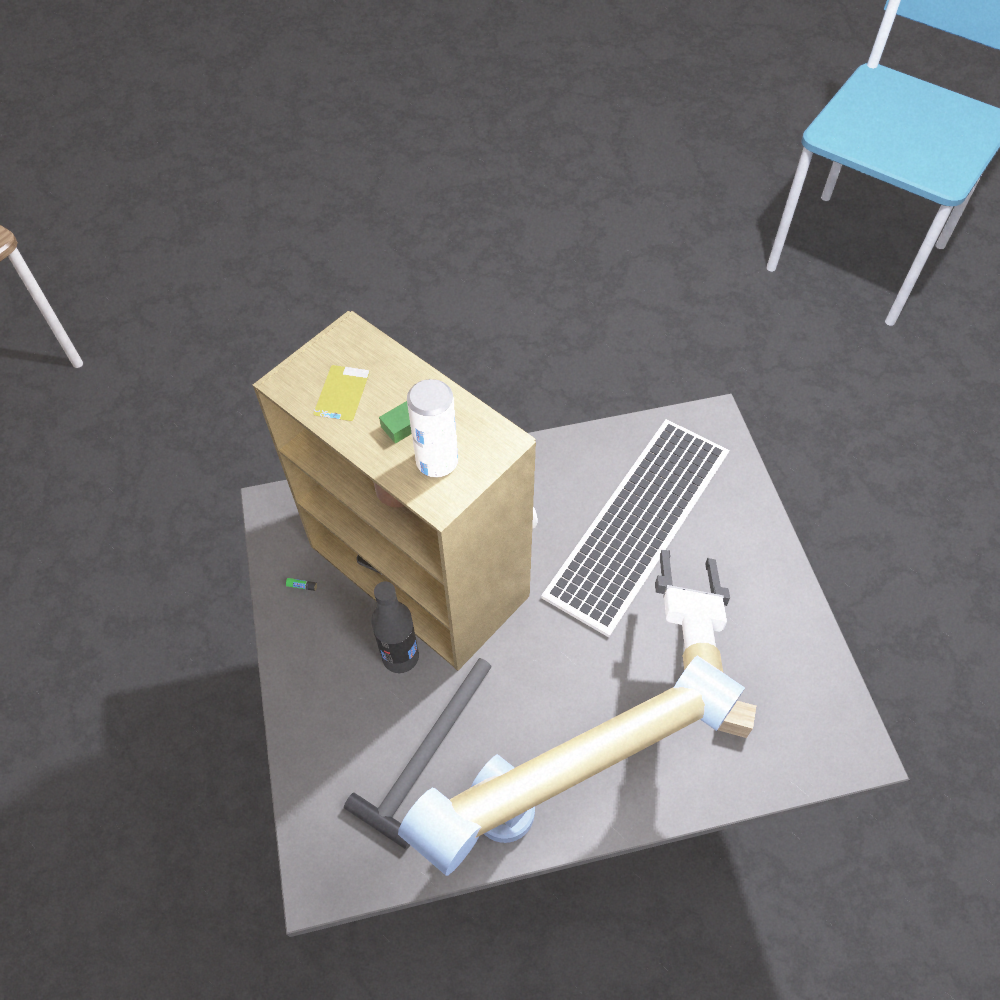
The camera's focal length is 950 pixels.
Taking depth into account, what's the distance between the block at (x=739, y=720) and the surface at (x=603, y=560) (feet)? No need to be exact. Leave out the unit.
1
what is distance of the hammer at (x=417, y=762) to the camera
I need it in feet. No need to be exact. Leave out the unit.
5
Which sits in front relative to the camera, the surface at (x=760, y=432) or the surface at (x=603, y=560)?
surface at (x=603, y=560)
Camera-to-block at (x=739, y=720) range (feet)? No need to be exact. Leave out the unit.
5
